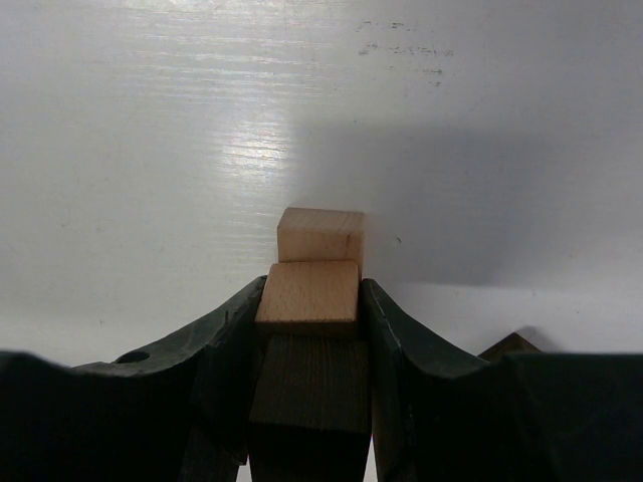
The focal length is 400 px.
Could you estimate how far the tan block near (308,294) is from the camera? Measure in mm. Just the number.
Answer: 127
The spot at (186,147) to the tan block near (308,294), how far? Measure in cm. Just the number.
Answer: 6.7
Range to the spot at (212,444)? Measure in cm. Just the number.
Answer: 8.0
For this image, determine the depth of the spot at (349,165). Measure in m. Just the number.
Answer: 0.134
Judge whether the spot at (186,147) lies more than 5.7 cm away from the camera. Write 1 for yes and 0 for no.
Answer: 1
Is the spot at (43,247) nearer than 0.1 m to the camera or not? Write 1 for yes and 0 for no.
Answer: 0
